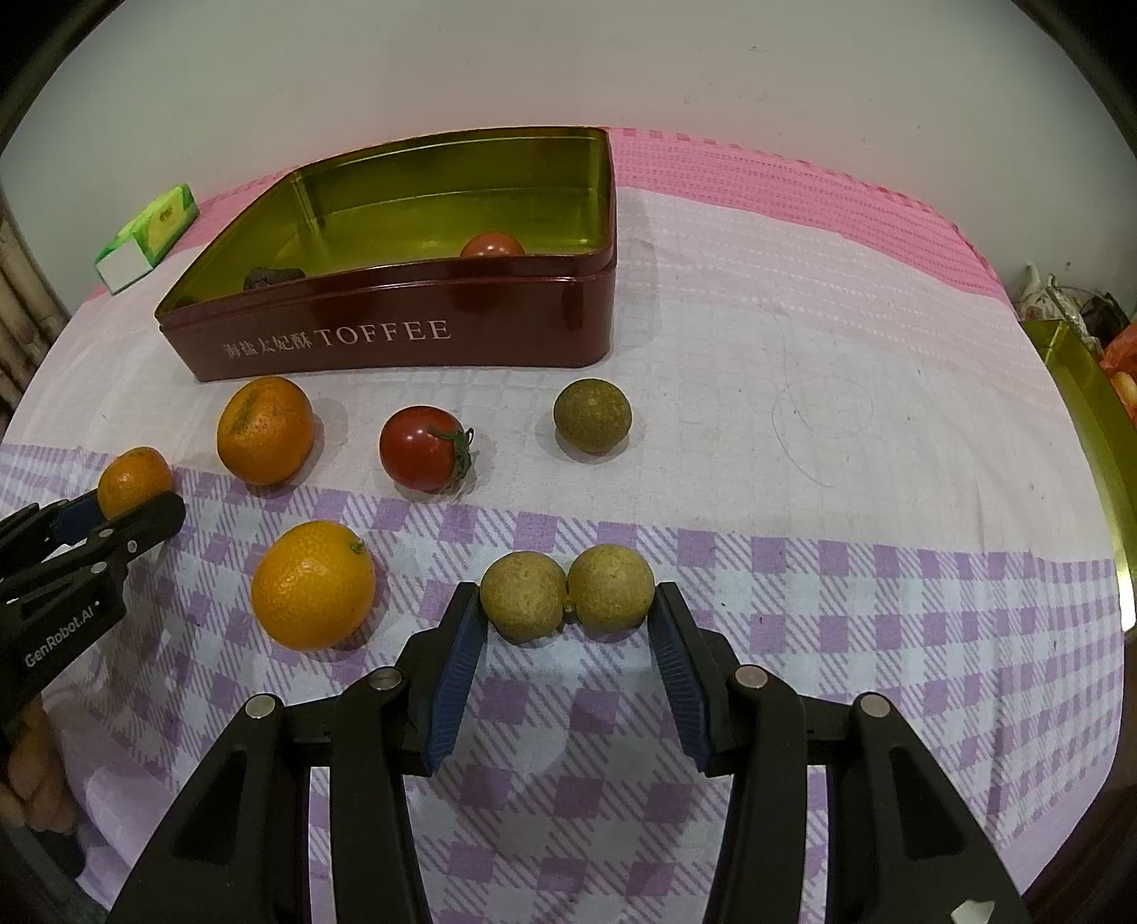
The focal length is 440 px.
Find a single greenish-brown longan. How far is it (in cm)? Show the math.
Location: (591, 415)
Endpoints: (554, 403), (630, 429)
Size in pixels = √((630 − 554)² + (429 − 403)²) = 80 px
Real size ≈ 2.6 cm
Depth = focal length × real size / size in pixels = 440 × 2.6 / 80 = 14.3 cm
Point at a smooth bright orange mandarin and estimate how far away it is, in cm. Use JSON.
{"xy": [313, 583], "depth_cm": 10.0}
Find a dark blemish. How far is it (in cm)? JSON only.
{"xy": [243, 415], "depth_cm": 12.5}
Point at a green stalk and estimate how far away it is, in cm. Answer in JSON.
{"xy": [461, 449], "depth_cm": 13.2}
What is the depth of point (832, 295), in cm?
20.1
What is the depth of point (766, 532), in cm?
13.5
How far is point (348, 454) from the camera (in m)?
0.152
